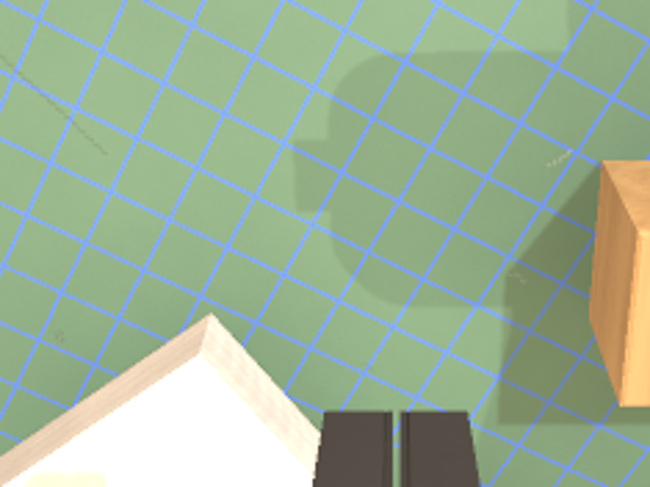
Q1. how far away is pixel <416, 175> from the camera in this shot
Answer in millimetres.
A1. About 259mm

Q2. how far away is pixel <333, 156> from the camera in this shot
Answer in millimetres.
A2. About 258mm

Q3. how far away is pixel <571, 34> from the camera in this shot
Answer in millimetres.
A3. About 243mm

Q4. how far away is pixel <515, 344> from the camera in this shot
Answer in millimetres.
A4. About 277mm

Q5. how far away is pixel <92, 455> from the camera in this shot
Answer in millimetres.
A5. About 271mm

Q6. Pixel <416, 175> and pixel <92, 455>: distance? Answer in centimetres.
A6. About 10.1cm

